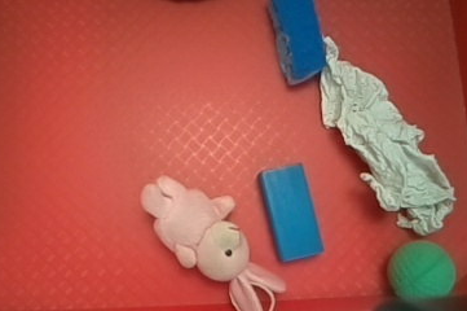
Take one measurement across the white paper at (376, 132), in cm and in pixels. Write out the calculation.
Real size ≈ 13.8 cm
Opposite edges: (326, 60), (442, 227)
Apparent size = √((442 - 326)² + (227 - 60)²) = 203 px
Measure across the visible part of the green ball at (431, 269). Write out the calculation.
Real size ≈ 4.3 cm
Opposite edges: (387, 269), (456, 269)
Apparent size = 456 - 387 = 69 px
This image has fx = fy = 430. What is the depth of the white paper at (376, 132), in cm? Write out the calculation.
Depth = focal length × real size / apparent size = 430 × 13.8 / 203 = 29.2 cm
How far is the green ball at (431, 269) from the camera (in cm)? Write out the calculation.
Depth = focal length × real size / apparent size = 430 × 4.3 / 69 = 26.8 cm
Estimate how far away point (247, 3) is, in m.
0.300
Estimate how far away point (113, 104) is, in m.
0.290
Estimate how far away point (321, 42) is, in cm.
28.2
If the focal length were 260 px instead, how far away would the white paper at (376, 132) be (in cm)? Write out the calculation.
Depth = focal length × real size / apparent size = 260 × 13.8 / 203 = 17.7 cm
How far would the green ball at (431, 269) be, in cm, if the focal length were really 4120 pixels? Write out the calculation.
Depth = focal length × real size / apparent size = 4120 × 4.3 / 69 = 256.8 cm
